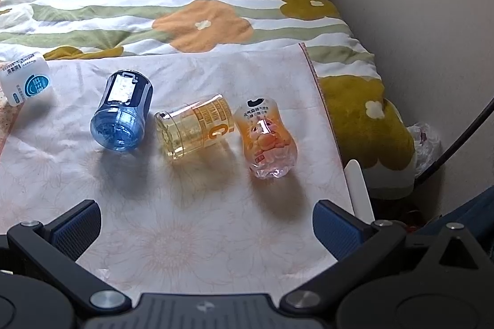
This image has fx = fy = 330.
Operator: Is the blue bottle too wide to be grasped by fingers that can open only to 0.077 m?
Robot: no
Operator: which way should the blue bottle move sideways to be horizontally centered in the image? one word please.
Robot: right
